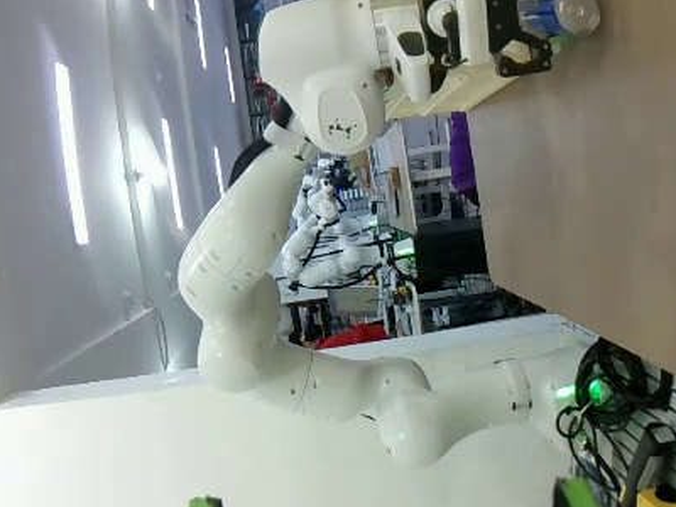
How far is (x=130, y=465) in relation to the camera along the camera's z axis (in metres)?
1.996

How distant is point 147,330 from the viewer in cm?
423.2

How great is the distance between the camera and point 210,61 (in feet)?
23.554

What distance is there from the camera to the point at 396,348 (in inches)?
84.50

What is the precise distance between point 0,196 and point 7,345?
0.648 metres

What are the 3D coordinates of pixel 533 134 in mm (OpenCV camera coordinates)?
(278, -174, 834)

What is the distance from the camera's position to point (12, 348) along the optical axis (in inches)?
90.89

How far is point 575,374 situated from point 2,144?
2518 millimetres

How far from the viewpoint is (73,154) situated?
3256mm

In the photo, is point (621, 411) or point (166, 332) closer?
point (621, 411)

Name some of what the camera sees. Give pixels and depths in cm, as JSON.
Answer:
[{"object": "can", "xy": [560, 12], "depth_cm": 55.5}]

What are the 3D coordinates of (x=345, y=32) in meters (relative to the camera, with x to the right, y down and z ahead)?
(0.008, -0.233, 0.615)

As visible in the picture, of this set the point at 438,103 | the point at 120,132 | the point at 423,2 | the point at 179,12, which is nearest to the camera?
the point at 423,2

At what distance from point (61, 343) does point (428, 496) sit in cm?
193.1

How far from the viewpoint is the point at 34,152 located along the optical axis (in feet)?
9.051

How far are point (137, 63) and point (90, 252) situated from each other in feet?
6.466

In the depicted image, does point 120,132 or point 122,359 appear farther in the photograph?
point 120,132

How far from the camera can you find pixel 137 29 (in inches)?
181.66
